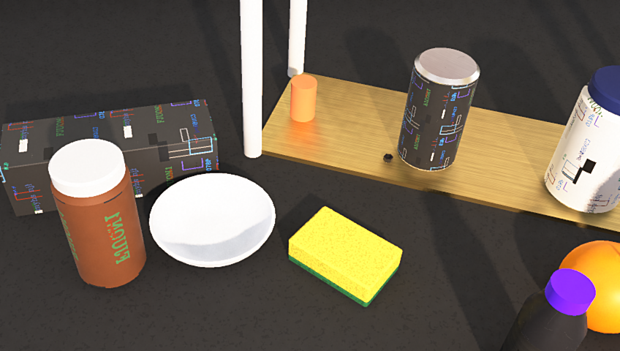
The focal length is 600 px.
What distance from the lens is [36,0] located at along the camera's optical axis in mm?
911

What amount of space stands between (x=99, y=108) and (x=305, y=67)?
27.3 cm

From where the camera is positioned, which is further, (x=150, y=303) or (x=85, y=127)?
(x=85, y=127)

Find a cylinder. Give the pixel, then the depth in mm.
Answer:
[303, 98], 696 mm

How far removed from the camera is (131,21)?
0.881 meters

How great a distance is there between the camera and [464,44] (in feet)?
2.910

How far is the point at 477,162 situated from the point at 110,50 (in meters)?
0.507

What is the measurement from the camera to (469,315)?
538mm

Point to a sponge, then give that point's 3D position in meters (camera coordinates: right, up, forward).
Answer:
[344, 255], at (0.031, -0.072, 0.544)

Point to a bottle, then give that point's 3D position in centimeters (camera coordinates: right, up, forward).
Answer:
[553,315], at (16.9, -9.7, 41.7)

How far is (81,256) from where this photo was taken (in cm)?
50.5

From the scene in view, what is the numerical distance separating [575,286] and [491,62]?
1.663 ft

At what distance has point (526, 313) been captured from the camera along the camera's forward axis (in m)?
0.436

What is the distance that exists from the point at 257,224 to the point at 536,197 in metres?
0.301

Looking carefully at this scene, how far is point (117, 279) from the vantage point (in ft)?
1.727

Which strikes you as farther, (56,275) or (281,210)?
(281,210)

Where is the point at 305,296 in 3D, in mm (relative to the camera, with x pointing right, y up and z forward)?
(-4, -109, 543)

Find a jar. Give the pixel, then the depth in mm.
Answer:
[98,211], 467 mm

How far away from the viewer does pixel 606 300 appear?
489mm

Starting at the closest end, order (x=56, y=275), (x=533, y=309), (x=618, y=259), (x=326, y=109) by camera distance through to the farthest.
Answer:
1. (x=533, y=309)
2. (x=618, y=259)
3. (x=56, y=275)
4. (x=326, y=109)

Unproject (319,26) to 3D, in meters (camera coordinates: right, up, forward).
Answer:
(0.014, 0.223, 0.901)
